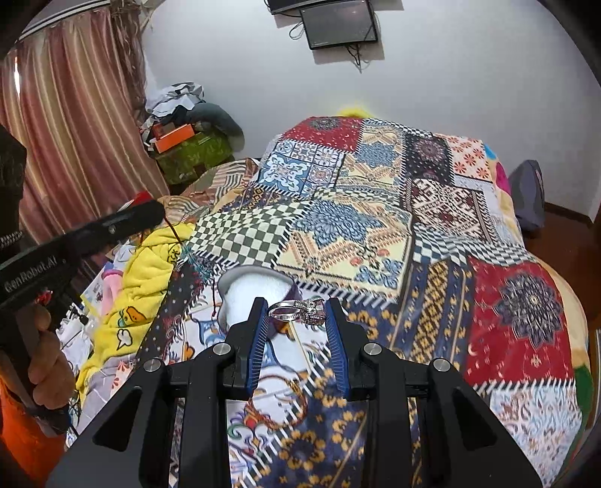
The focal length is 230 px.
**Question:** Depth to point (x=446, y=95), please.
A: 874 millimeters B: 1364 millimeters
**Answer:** A: 874 millimeters

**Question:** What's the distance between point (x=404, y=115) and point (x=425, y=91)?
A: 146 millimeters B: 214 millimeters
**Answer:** B: 214 millimeters

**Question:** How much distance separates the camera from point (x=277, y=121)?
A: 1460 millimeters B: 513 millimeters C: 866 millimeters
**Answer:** A: 1460 millimeters

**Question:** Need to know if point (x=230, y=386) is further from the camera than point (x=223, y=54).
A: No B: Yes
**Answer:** A: No

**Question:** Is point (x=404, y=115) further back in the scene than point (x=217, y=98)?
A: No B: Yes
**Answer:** A: No

